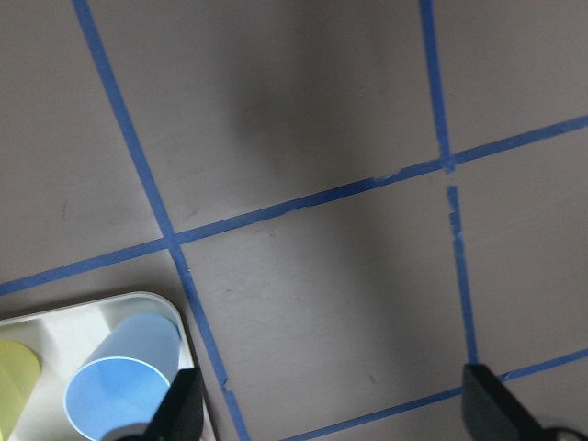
1. How far from the camera would you say the cup at <117, 390> is, in cm? Number only.
34.9
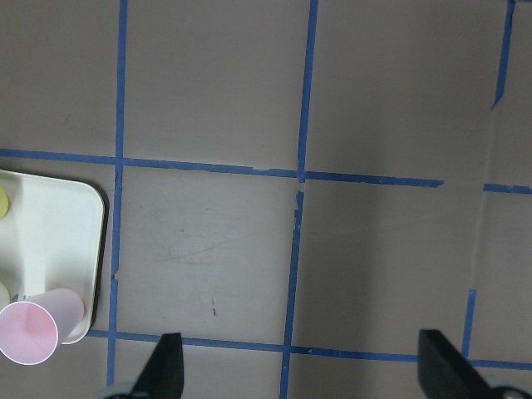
2. How far from the camera would you say the cup at <36, 324> is, in cm? Number only.
47.7
